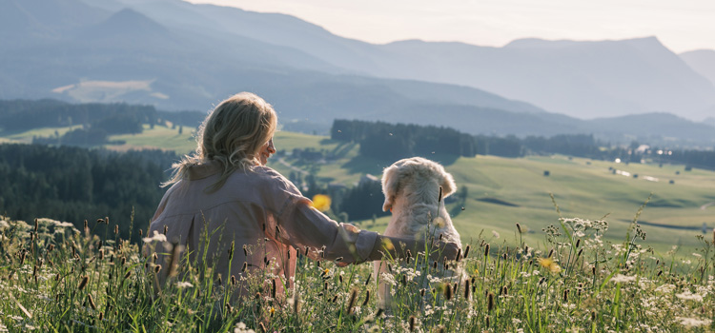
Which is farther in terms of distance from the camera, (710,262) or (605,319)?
(710,262)

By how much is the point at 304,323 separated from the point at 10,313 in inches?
75.0

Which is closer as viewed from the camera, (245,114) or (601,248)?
(601,248)

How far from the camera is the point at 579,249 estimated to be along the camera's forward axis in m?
3.72

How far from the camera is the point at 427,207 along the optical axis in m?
5.83

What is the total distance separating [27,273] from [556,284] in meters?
3.44

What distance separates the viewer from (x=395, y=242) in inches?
164

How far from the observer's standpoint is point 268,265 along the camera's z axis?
12.3ft

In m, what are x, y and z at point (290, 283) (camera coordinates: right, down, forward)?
(-0.49, 0.86, 4.09)

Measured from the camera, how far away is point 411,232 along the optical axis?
5.52 meters

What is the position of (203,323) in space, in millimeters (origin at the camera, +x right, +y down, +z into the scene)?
(-809, 824, 2936)

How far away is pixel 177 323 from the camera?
8.98 ft

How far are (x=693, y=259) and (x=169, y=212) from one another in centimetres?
445

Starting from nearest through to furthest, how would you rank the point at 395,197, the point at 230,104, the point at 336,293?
the point at 336,293, the point at 230,104, the point at 395,197

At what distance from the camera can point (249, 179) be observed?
4.38 metres

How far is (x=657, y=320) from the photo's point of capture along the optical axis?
2.88m

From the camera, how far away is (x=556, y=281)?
3.63 m

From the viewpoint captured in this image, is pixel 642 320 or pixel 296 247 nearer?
pixel 642 320

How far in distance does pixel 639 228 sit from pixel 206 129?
333cm

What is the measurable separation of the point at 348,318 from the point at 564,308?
48.0 inches

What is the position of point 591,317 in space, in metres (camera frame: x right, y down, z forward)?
(1.11, 0.72, 2.65)

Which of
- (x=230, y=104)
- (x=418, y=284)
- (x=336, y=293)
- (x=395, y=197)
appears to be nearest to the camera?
(x=336, y=293)

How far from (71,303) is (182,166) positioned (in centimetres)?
176
